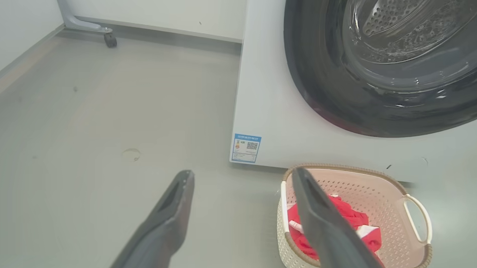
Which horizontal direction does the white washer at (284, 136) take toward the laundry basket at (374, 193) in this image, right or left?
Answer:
right
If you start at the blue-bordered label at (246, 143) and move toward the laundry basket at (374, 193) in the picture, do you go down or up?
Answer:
down
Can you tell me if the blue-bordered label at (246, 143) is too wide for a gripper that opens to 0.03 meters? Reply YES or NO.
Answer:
YES
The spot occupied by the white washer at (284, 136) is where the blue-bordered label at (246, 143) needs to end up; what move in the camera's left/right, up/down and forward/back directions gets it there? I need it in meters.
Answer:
0.095 meters to the right, 0.017 meters up, 0.030 meters back
